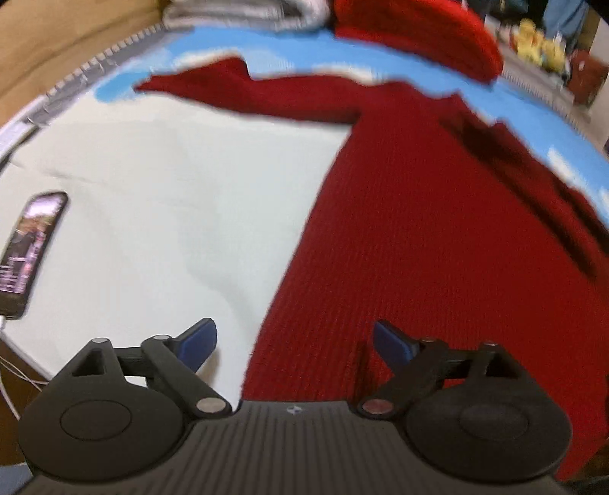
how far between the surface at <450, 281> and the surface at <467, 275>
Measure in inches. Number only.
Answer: 0.9
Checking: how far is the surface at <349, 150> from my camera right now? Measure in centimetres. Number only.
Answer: 26.8
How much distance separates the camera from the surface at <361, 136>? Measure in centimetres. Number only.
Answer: 28.4
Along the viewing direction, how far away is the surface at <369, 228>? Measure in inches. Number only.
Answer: 8.3
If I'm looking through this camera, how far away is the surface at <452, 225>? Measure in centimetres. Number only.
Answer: 22.7
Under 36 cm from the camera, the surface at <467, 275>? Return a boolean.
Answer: true
